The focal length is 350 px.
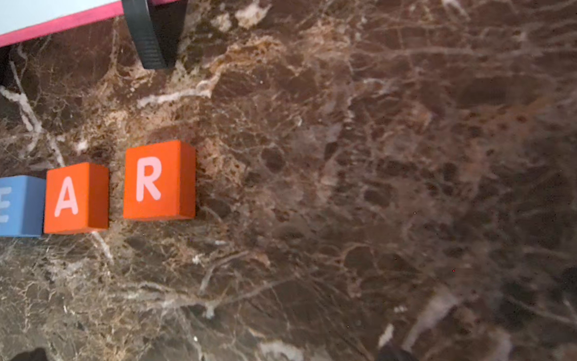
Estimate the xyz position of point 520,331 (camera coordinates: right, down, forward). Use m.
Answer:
(0.064, 0.040, 0.119)

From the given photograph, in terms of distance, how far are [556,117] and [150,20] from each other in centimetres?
14.3

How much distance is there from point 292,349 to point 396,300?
1.56 inches

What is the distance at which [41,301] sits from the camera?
0.159 m

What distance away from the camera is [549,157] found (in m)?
0.125

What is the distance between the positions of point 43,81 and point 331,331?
0.204m

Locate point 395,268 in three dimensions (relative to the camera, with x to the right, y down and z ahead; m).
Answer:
(0.034, 0.027, 0.128)

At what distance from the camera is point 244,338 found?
135 mm

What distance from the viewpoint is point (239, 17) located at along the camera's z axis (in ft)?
0.518

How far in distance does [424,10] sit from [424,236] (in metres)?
0.076

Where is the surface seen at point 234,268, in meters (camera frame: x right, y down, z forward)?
(-0.023, 0.033, 0.140)

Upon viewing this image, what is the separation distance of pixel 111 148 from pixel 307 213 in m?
0.106

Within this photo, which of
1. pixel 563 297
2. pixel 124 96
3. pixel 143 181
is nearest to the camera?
pixel 563 297

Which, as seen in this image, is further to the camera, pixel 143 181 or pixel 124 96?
pixel 124 96

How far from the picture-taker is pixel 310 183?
139 mm

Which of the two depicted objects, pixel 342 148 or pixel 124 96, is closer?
pixel 342 148

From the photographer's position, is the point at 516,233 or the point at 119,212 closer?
the point at 516,233

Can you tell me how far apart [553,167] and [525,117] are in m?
0.016

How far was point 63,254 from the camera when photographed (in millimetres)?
161

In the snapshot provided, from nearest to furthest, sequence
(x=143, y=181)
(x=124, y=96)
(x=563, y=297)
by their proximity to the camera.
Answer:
1. (x=563, y=297)
2. (x=143, y=181)
3. (x=124, y=96)

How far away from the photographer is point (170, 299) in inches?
5.67

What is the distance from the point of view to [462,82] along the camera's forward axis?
13.3cm

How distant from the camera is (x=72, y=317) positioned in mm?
154
